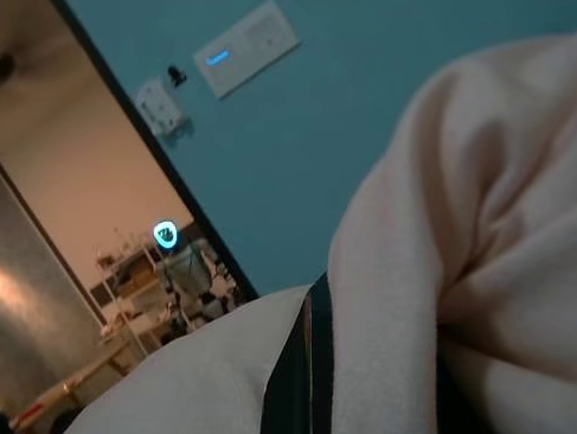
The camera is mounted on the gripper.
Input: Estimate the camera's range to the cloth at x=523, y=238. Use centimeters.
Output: 7.0 cm.
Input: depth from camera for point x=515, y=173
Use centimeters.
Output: 7.3 cm.
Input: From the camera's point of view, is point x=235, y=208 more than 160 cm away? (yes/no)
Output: No.
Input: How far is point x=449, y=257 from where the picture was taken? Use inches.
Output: 2.9 in.
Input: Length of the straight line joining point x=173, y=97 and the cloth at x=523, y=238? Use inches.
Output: 33.3 in.
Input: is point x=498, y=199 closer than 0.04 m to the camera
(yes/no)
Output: No.
